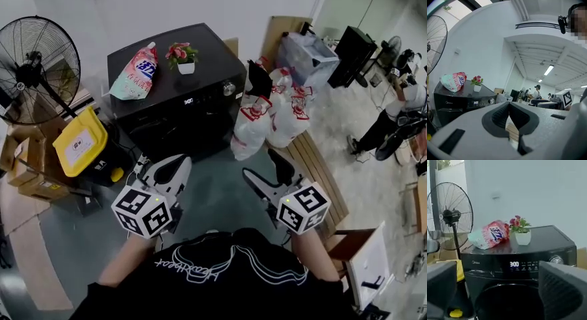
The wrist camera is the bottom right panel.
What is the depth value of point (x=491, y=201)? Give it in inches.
48.2 in

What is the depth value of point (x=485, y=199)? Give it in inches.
48.4 in

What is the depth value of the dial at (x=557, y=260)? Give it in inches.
18.3 in

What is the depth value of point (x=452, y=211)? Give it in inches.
43.2 in

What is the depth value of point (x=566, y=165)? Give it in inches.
37.3 in

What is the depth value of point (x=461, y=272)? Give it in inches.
37.3 in

